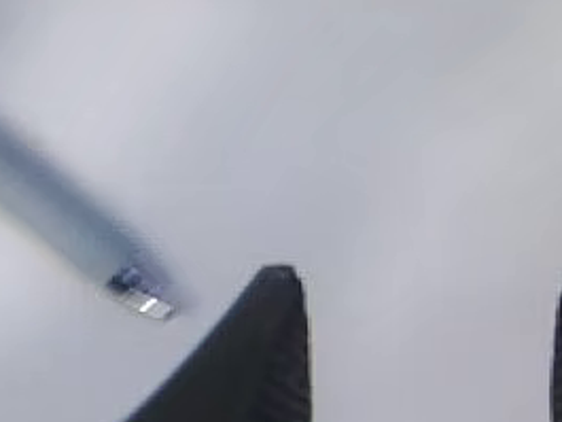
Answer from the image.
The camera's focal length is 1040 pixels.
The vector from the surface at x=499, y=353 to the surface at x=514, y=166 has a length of 4.5 cm.
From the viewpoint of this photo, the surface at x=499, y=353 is 24.8 cm away.
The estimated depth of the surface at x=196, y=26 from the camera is 22.7 cm.
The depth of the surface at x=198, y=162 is 23.4 cm.
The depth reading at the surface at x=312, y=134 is 23.3 cm.
